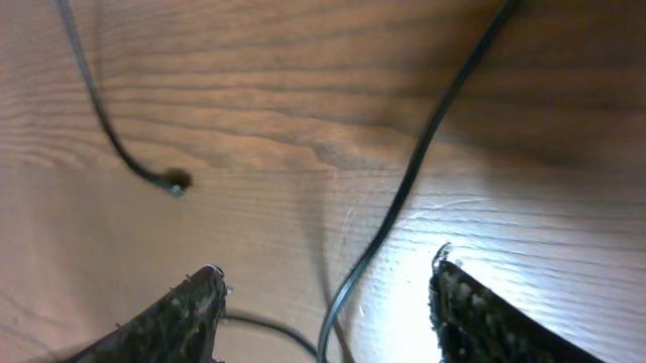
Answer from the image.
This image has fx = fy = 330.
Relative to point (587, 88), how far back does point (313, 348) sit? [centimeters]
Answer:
7.9 cm
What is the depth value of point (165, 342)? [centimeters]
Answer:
6.5 cm
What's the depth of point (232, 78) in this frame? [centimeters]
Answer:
19.0 cm
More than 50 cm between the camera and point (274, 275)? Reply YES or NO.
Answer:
NO
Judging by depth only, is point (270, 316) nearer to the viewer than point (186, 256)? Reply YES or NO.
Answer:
YES
